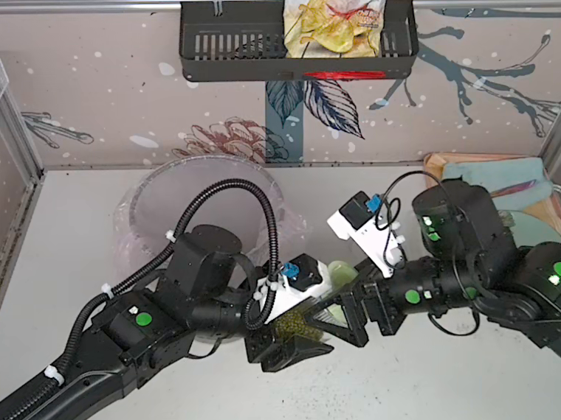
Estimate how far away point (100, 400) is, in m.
0.490
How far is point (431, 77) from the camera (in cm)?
112.2
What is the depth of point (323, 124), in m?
1.217
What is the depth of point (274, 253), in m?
0.579
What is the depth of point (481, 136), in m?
1.235
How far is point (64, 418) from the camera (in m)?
0.465
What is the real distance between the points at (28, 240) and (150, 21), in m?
0.519
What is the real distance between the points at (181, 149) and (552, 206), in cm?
83.5
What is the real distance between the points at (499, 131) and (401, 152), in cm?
22.4
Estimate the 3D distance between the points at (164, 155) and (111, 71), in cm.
23.5
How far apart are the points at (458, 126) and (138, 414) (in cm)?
90.4
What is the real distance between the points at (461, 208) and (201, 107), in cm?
79.1
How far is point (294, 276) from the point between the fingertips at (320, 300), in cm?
8.9
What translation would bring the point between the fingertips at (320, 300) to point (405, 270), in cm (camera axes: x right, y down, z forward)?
8.2, -4.6, -8.0
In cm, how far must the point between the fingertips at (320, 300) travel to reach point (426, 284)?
14.4
